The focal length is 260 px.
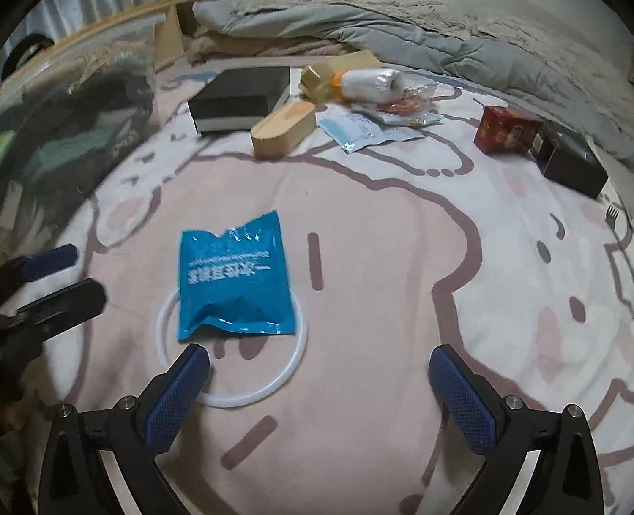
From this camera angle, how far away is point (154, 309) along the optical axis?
13.2 centimetres

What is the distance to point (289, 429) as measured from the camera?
93 millimetres

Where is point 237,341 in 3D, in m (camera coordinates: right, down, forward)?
(-0.039, 0.041, 0.119)

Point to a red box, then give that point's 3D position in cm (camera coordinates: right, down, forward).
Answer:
(507, 129), at (20.2, -14.1, 19.9)

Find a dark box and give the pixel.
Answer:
(573, 167)

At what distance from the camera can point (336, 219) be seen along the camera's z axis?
168 mm

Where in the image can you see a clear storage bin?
[66, 108]

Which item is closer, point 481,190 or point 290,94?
point 481,190

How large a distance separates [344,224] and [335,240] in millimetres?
15

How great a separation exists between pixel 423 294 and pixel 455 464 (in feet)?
0.30

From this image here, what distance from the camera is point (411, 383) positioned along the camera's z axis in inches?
4.04

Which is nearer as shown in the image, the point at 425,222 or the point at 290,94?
the point at 425,222

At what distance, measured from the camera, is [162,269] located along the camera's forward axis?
0.15 metres

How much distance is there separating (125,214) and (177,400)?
7.97 inches

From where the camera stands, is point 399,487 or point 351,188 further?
point 351,188

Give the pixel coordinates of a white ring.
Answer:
(230, 400)

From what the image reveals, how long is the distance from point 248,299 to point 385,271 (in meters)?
0.07

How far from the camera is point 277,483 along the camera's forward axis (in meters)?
0.08

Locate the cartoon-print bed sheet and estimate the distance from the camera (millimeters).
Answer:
[383,256], 149 millimeters

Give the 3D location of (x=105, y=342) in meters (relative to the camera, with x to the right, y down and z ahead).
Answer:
(-0.134, 0.051, 0.117)

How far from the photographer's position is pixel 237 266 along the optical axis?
0.13 metres

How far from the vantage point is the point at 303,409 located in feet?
0.32

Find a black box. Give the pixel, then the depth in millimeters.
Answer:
(239, 95), 226 millimeters
